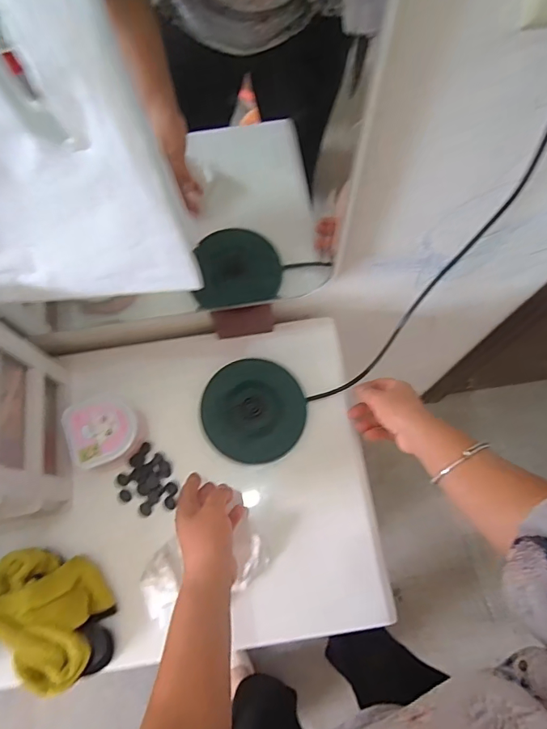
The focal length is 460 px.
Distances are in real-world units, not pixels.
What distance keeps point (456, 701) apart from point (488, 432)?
1.049 m

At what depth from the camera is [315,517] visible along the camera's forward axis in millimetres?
586

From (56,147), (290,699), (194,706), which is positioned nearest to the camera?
(56,147)

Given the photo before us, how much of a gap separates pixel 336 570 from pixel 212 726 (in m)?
0.246

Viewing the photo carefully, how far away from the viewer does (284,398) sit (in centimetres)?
61.6

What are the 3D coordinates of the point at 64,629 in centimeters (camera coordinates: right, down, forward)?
(-22.8, 28.9, 49.7)

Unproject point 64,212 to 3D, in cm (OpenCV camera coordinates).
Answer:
(-15.3, -11.2, 33.4)

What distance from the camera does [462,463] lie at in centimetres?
45.0

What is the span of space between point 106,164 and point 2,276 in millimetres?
185

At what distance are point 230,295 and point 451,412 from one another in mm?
894

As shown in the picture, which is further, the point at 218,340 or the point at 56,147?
the point at 218,340

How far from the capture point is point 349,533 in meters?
0.575

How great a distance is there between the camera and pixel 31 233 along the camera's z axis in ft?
1.175

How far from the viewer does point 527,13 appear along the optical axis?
292 millimetres

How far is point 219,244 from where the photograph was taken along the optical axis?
65.6 cm

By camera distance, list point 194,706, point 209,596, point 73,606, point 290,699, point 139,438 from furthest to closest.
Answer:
1. point 290,699
2. point 139,438
3. point 73,606
4. point 209,596
5. point 194,706

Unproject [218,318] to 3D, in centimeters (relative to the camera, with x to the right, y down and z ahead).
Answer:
(-7.6, -6.3, 62.2)

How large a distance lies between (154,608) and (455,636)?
0.954 metres

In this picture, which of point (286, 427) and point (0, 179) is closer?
point (0, 179)

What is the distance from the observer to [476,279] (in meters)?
0.653

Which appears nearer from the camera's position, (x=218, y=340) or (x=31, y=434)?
(x=31, y=434)

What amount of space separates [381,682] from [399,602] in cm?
52.0

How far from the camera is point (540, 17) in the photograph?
29.2cm
